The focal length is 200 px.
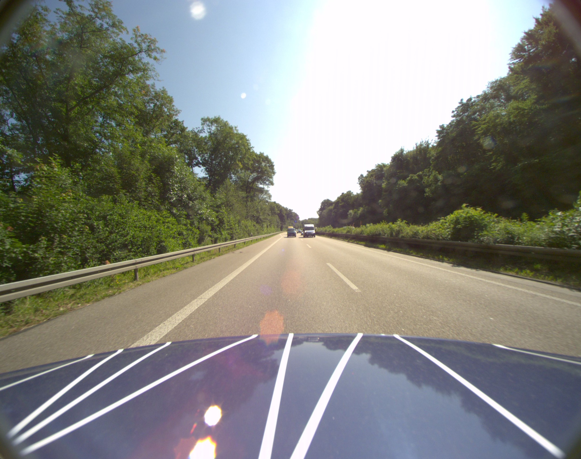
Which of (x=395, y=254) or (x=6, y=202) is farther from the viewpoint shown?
(x=395, y=254)

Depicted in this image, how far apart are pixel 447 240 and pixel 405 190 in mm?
33327

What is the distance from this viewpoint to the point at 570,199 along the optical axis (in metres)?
17.3

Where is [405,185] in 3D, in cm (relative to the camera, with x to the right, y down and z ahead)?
(2096, -861, 3771)

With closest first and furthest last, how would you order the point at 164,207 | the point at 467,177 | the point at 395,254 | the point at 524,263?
the point at 524,263 → the point at 395,254 → the point at 164,207 → the point at 467,177

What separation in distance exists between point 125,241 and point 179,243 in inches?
187

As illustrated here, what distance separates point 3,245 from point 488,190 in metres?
35.2

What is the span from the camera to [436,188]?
28.8 metres

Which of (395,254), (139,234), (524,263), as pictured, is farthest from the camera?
(395,254)

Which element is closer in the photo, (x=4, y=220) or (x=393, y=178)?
(x=4, y=220)

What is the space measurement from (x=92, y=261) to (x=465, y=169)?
121 feet

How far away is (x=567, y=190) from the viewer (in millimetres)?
17005

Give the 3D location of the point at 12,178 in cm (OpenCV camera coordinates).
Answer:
(-2870, -544, 2101)

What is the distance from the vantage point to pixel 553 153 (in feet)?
57.3

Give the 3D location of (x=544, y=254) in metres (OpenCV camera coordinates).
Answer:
(6.68, 0.60, 5.38)

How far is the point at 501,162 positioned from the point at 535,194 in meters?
4.97

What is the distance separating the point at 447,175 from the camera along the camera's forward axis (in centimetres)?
2806

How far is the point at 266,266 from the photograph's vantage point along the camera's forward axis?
9.44m

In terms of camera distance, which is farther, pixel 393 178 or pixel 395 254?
pixel 393 178

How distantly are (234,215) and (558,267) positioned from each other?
2645 centimetres

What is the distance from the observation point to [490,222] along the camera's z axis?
789 centimetres

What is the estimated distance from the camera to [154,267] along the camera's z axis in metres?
7.51

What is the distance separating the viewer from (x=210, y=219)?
18440mm
